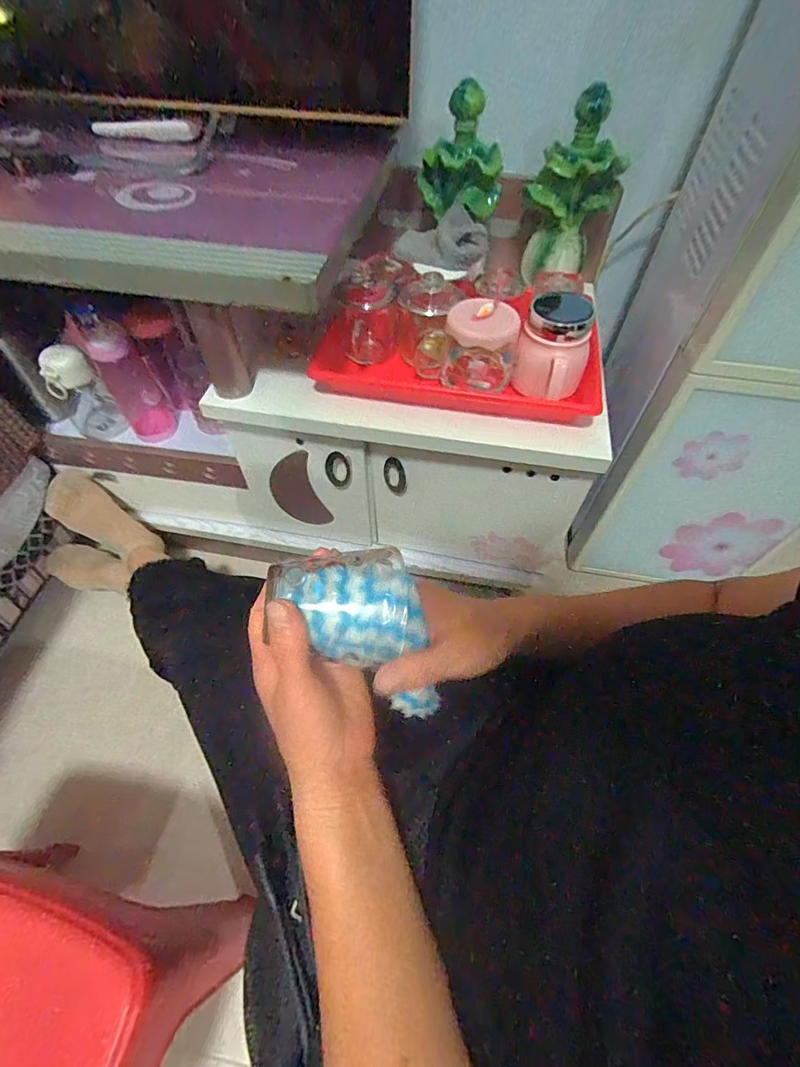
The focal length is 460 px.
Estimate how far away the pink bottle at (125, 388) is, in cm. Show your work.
Endpoints: (96, 326), (168, 439)
Real span: about 21.1 cm
Span in pixels = sqrt((168 - 96)^2 + (439 - 326)^2) = 134 px
Distance from the camera = focal length * real span / span in pixels = 460 * 21.1 / 134 = 72.4 cm
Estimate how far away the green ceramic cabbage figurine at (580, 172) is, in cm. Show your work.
Endpoints: (611, 97), (520, 278)
Real span: about 29.1 cm
Span in pixels = sqrt((611 - 520)^2 + (278 - 97)^2) = 203 px
Distance from the camera = focal length * real span / span in pixels = 460 * 29.1 / 203 = 65.9 cm
